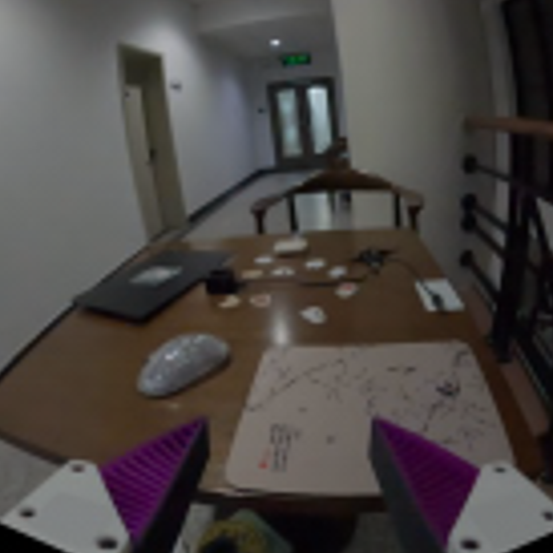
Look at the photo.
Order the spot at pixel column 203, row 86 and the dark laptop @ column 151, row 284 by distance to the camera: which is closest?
The dark laptop @ column 151, row 284, it seems.
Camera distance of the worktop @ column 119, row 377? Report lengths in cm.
Its depth is about 42.6 centimeters.
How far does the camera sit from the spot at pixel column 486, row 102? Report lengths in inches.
53.8 inches from the camera.
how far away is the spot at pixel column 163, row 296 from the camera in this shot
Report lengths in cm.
Roughly 61.2 centimeters from the viewpoint.
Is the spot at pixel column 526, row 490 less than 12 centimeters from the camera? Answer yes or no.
Yes.
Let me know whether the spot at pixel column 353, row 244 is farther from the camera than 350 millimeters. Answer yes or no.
Yes.
